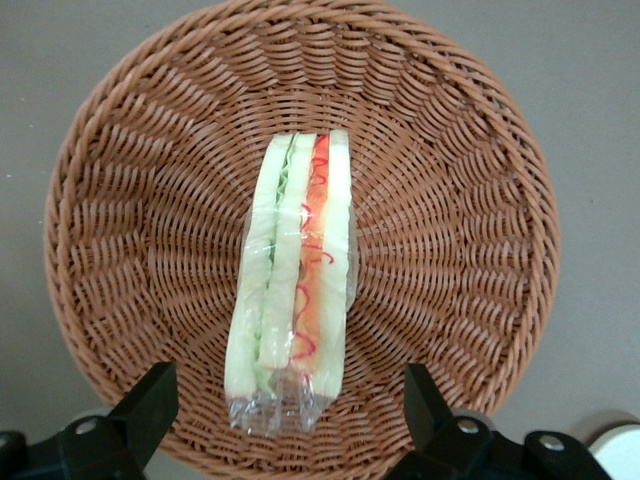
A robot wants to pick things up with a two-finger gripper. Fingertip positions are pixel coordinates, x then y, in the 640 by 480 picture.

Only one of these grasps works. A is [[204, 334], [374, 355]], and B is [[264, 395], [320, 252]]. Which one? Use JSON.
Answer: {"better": "A", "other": "slips"}

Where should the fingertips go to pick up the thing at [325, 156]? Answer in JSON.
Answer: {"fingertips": [[197, 295], [388, 309]]}

